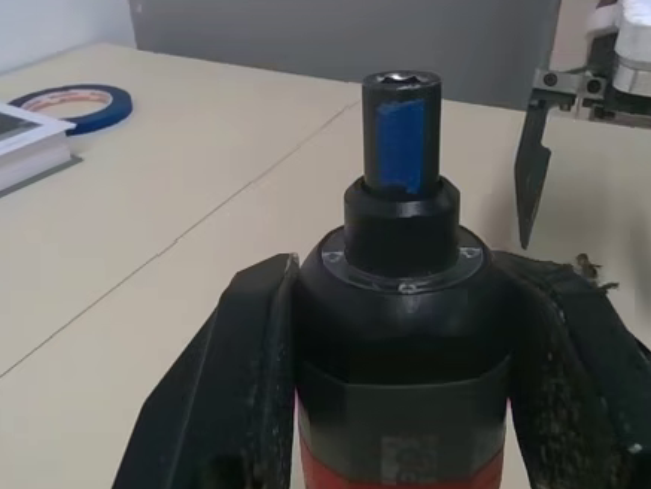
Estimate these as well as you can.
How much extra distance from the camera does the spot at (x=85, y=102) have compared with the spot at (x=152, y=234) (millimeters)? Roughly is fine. about 204 mm
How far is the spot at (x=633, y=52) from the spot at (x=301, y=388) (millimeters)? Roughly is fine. about 184 mm
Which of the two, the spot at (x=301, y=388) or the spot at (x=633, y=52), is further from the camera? the spot at (x=633, y=52)
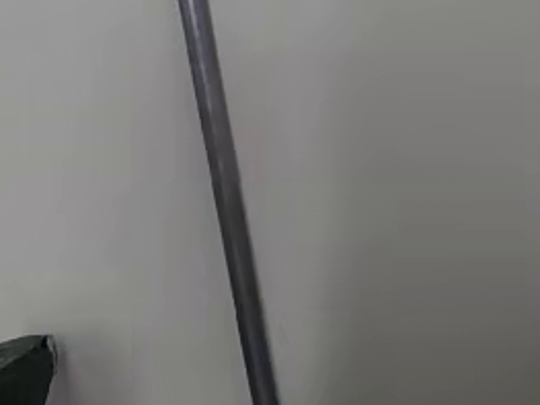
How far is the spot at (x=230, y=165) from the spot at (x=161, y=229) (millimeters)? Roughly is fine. about 13 mm
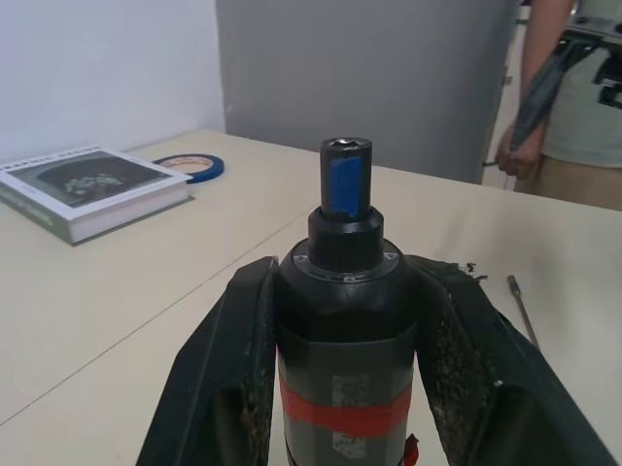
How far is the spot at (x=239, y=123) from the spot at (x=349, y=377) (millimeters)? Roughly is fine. about 897 mm
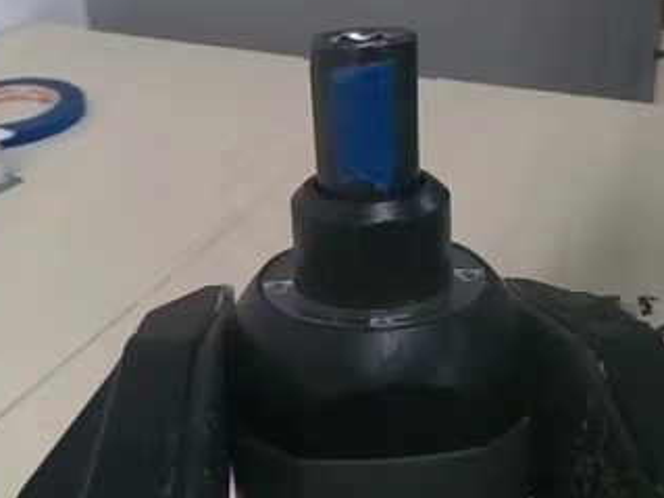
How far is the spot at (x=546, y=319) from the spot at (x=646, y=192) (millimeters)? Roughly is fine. about 389 mm
